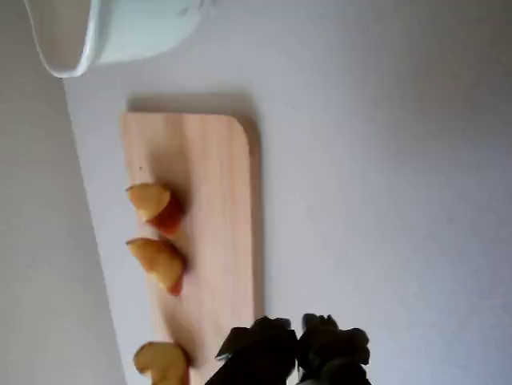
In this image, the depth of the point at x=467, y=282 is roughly 9 centimetres.
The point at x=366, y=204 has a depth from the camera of 11 centimetres.
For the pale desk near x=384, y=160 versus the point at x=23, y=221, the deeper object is the point at x=23, y=221.
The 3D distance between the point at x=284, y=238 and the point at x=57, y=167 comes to 34 centimetres.
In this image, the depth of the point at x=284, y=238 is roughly 15 centimetres.
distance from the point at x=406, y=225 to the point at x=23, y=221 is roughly 41 centimetres
